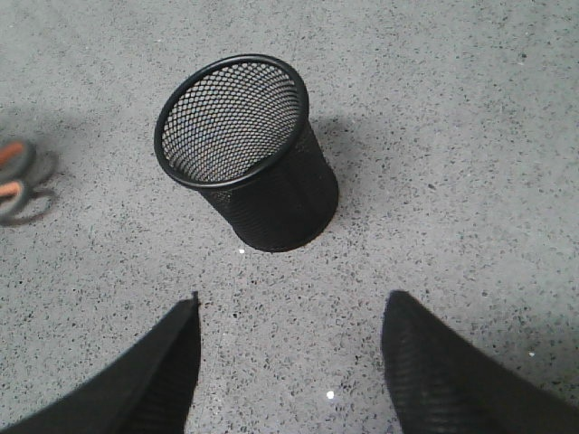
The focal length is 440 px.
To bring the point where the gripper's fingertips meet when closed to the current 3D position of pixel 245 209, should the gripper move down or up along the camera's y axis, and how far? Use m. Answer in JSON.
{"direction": "up", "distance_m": 0.031}

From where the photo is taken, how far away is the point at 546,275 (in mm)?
242

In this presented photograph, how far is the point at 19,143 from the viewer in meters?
0.422

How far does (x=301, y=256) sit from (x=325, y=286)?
0.027 meters

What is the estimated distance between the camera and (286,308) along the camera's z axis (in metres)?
0.278

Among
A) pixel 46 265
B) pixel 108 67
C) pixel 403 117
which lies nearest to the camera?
pixel 403 117

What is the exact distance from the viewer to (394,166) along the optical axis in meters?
0.302

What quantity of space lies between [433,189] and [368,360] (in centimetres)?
11.4

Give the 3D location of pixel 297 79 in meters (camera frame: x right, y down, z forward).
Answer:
(0.002, -0.068, 0.236)

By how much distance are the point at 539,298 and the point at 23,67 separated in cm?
55.7

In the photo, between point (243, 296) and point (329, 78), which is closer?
point (243, 296)

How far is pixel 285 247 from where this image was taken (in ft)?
0.962

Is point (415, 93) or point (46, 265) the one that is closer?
point (415, 93)

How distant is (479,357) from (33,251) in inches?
14.86

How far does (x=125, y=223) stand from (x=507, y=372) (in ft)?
1.063

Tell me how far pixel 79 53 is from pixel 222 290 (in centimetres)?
34.9

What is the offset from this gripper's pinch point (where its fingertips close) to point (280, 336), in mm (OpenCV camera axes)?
(-9, 47, 153)

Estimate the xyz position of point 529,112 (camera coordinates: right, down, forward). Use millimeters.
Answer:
(153, -62, 290)

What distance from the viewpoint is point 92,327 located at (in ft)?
1.032

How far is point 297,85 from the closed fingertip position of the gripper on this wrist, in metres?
0.151

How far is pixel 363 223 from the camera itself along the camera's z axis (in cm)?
29.0

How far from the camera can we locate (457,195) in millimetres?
279

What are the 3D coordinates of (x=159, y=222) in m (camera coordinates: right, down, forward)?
(-0.103, 0.012, 0.342)

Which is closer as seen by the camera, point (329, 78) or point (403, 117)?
point (403, 117)

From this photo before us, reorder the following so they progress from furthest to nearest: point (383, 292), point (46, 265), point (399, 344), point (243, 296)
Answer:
point (46, 265) > point (243, 296) > point (383, 292) > point (399, 344)

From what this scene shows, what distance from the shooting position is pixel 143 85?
1.404 ft

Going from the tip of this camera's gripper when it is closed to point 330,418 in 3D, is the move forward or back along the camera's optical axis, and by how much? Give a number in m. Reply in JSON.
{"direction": "forward", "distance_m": 0.124}
